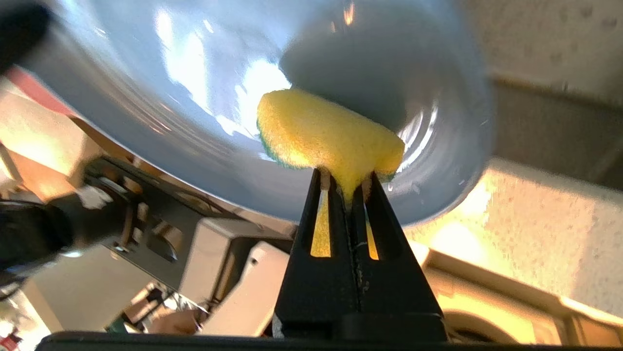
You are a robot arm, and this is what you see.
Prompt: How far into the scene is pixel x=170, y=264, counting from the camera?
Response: About 474 millimetres.

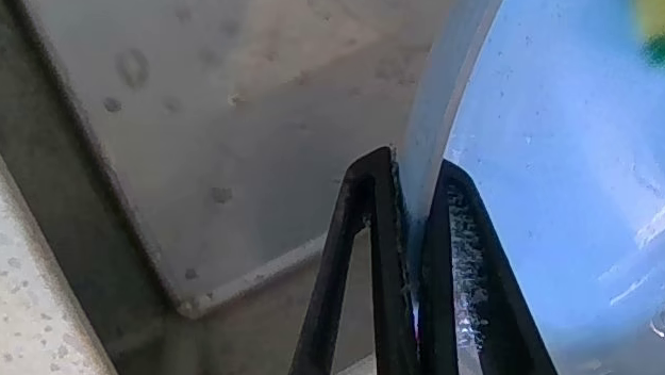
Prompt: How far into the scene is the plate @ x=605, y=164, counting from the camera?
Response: About 182 millimetres.

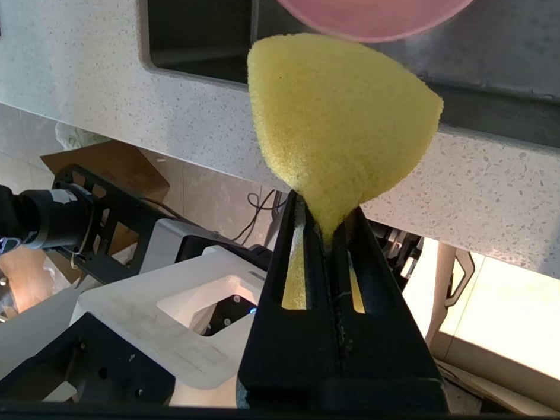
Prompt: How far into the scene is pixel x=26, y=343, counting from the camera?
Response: About 1380 millimetres.

